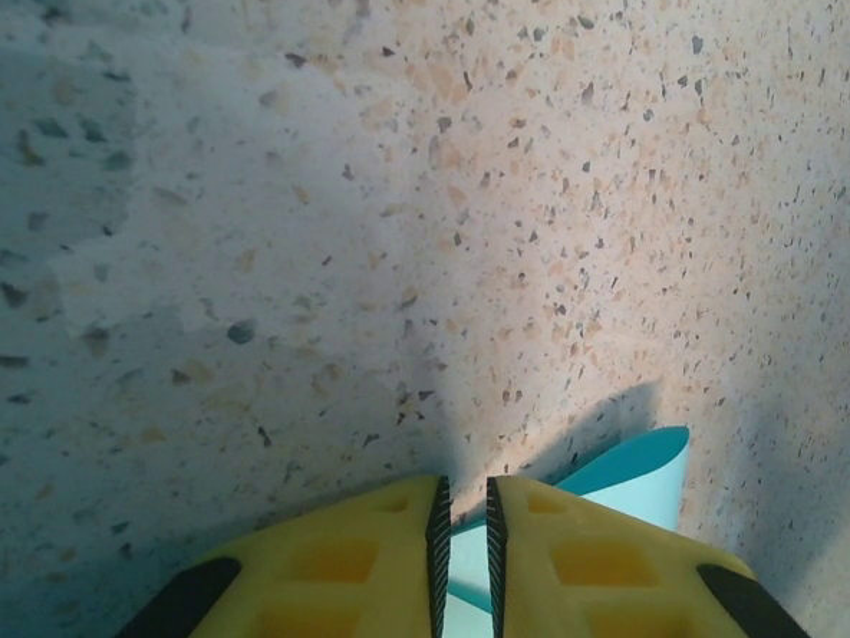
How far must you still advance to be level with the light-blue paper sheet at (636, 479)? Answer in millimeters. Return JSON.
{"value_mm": 21}
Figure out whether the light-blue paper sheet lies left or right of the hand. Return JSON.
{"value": "right"}
